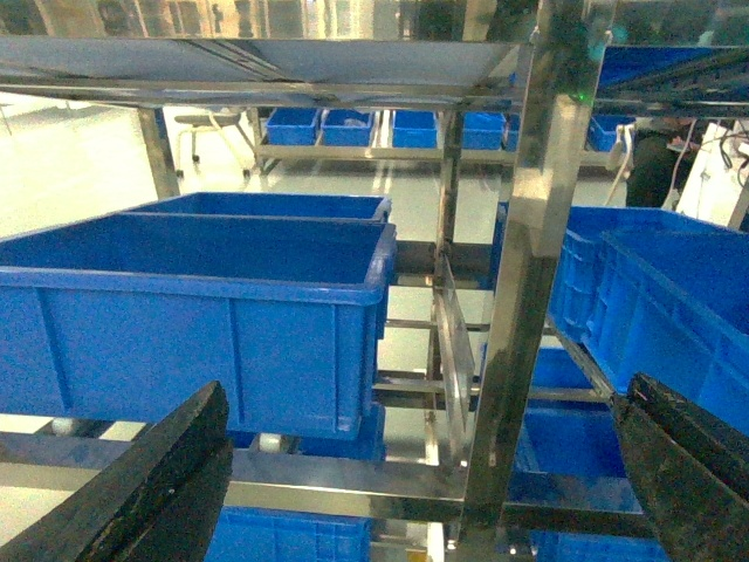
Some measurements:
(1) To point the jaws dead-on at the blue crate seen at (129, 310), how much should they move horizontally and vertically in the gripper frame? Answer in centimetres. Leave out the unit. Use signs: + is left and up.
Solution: [+25.3, -17.4]
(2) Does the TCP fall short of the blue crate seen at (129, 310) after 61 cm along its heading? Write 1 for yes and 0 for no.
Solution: 0
